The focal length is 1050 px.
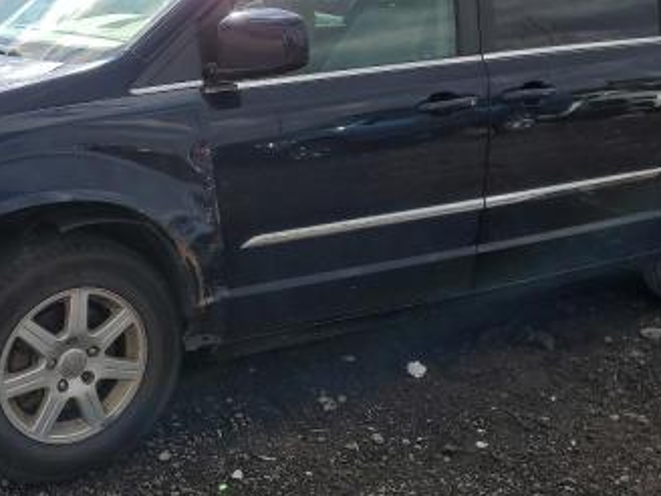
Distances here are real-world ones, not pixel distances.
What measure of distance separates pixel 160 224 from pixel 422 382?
1.42 meters

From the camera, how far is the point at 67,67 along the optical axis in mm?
3120

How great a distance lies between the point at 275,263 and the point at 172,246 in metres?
0.39

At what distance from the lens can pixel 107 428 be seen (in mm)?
3214

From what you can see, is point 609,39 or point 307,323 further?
point 609,39

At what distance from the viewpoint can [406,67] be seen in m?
3.64

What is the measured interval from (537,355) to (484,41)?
134 centimetres

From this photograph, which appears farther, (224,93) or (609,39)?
(609,39)

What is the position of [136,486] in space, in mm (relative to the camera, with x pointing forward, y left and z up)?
(3233, 598, -734)

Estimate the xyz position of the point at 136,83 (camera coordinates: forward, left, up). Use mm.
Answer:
(3102, 582, 493)

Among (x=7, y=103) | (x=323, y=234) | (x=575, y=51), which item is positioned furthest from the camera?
(x=575, y=51)

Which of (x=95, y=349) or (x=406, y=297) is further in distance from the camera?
(x=406, y=297)

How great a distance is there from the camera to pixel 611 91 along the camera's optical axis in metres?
4.21

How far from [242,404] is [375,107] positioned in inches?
45.9

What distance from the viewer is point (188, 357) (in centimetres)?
383

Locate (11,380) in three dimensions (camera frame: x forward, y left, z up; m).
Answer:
(3.00, 0.93, -0.39)

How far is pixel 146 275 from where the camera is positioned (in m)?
3.15

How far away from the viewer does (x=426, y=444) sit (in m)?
3.64

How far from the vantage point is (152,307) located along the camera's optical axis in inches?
126

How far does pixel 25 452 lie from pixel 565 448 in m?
1.80

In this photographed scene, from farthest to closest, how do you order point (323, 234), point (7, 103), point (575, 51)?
1. point (575, 51)
2. point (323, 234)
3. point (7, 103)

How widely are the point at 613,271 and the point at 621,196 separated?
0.36 metres

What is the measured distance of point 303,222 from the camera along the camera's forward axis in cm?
343
